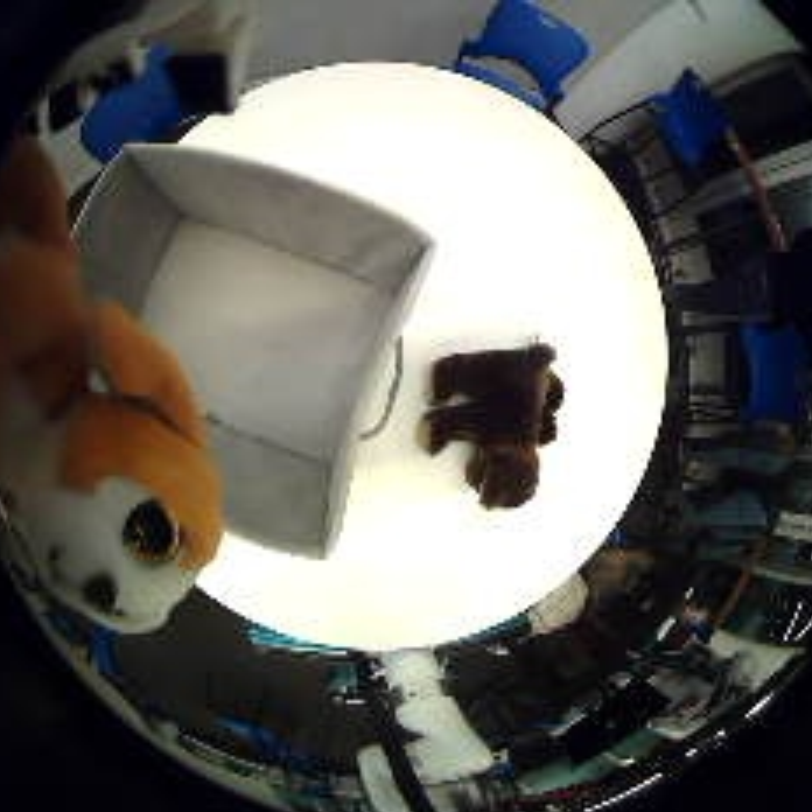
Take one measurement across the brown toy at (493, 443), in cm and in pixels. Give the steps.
Physical size ≈ 16.8 cm
Edge pixels: (493, 351), (493, 505)
Apparent size = 505 - 351 = 154 px
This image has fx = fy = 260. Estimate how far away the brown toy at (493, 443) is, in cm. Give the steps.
Distance = focal length * physical size / apparent size = 260 * 16.8 / 154 = 28.4 cm
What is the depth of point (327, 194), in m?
0.155
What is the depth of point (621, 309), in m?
0.441
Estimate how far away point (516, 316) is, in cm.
36.7
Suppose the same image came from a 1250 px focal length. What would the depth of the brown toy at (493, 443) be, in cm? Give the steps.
Distance = focal length * physical size / apparent size = 1250 * 16.8 / 154 = 136.4 cm
